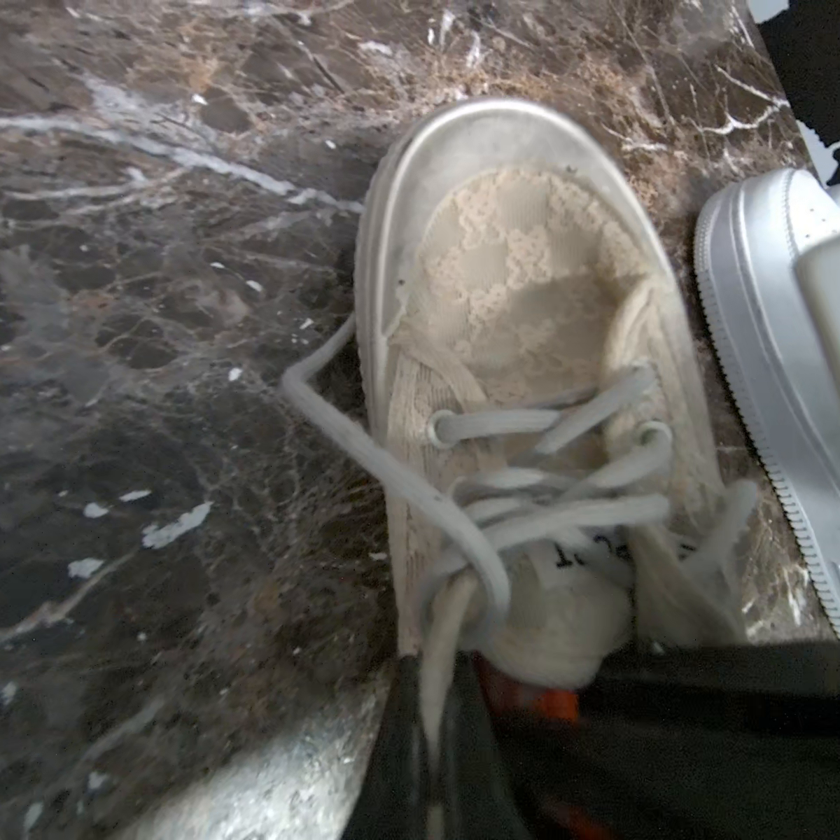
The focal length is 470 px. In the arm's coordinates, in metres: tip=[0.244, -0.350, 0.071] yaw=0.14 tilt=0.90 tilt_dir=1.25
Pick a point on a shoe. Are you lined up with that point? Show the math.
Shoe: at (515, 304)
Going straight down, the gripper lands at: (330, 638)
Error right in the picture ≈ 0.030 m
Error up in the picture ≈ 0.086 m
Picture right, in the arm's axes = (cos(yaw), sin(yaw)) = (cos(0.14), sin(0.14)) = (0.990, 0.140)
Picture up, in the arm's axes = (-sin(yaw), cos(yaw)) = (-0.140, 0.990)
Move = error right × picture right + error up × picture up = 0.030 × (0.990, 0.140) + 0.086 × (-0.140, 0.990) = (0.018, 0.089) m
New position = tip + move = (0.244, -0.350) + (0.018, 0.089) = (0.262, -0.261) m
Length of the move = √(0.018² + 0.089²) = 0.091 m
Lined up (within 0.02 m)? 0.091 ≥ 0.02, so no
